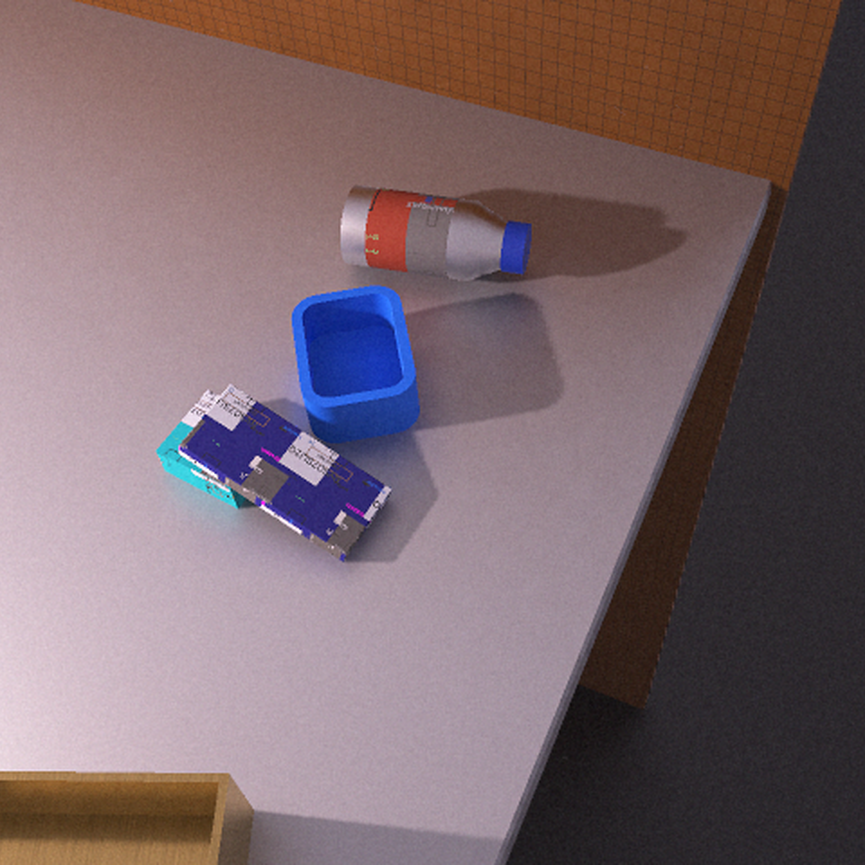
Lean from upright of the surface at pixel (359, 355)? 90 degrees
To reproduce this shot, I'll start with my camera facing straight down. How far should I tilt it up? 34 degrees
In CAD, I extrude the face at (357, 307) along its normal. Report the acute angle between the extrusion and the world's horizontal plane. 0 degrees
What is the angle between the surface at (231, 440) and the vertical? 73 degrees
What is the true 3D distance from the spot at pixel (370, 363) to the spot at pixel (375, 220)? 3.3 inches
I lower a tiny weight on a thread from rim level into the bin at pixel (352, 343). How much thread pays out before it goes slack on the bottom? 1.1 inches
